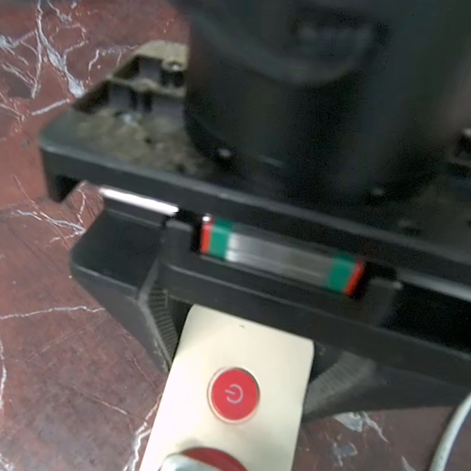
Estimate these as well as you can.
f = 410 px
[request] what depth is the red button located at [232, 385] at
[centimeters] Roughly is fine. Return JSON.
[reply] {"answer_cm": 14}
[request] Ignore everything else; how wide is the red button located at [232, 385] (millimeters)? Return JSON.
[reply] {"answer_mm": 16}
